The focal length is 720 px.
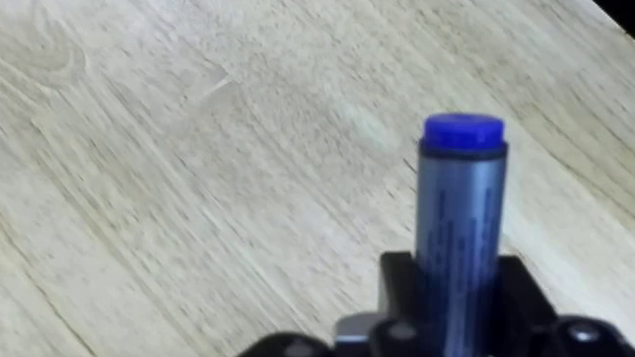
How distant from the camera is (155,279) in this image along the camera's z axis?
369mm

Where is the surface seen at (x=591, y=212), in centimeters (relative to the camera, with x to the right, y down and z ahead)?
(14.7, 1.9, 38.7)

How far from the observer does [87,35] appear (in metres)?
0.409

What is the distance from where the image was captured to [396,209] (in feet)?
1.261

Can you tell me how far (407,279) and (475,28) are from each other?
11.67 inches

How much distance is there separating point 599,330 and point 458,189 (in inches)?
1.56

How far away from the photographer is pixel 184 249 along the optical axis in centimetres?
37.4

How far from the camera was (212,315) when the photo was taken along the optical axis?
364 mm

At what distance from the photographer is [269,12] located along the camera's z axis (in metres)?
0.417

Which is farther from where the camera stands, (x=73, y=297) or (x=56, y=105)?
(x=56, y=105)

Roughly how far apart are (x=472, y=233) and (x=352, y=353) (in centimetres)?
4.0

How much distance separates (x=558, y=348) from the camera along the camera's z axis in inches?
4.80

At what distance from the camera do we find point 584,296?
1.225 feet

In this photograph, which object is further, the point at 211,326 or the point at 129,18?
the point at 129,18

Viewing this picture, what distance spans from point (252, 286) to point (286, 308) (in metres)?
0.021

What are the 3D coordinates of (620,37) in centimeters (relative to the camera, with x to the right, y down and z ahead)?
(17.4, -8.1, 42.0)

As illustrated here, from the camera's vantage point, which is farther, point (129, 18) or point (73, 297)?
point (129, 18)

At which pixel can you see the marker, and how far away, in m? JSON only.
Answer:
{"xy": [461, 202], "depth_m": 0.150}
